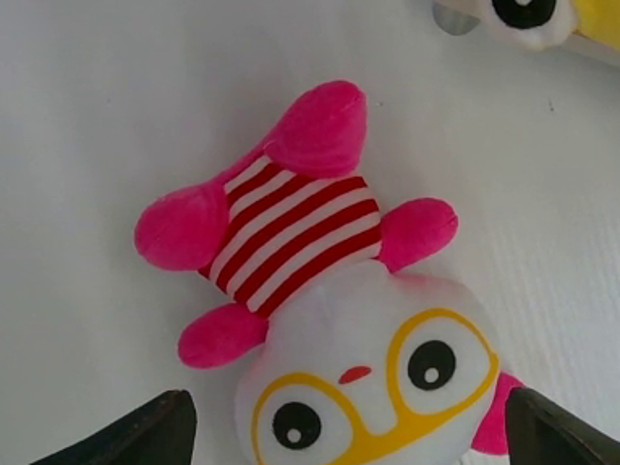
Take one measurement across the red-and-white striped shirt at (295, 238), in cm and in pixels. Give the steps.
Physical size ~ 5.8 cm
Opposite edges: (274, 309), (314, 179)
Apparent size = sqrt((314 - 274)**2 + (309 - 179)**2) = 136 px
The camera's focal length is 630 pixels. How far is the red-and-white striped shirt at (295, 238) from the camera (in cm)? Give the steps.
Distance from the camera = focal length * physical size / apparent size = 630 * 5.8 / 136 = 26.9 cm
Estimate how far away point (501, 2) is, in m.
0.224
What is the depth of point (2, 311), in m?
0.341
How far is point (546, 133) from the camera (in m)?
0.320
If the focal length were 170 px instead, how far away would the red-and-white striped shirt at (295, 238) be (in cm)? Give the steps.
Distance from the camera = focal length * physical size / apparent size = 170 * 5.8 / 136 = 7.2 cm
